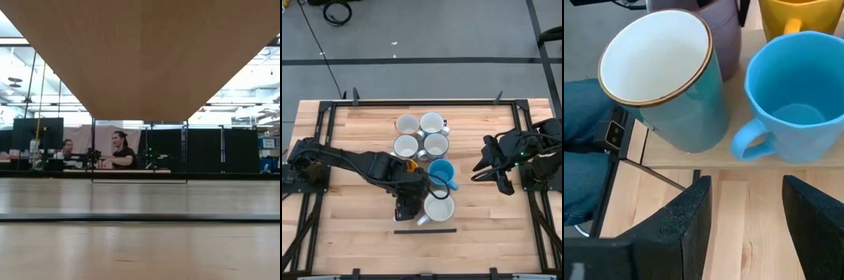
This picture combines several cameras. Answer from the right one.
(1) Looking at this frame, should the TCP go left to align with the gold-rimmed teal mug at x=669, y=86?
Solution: Yes
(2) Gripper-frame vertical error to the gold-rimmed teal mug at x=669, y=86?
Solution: Up by 2.7 centimetres
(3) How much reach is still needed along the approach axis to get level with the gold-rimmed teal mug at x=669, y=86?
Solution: 9.7 centimetres
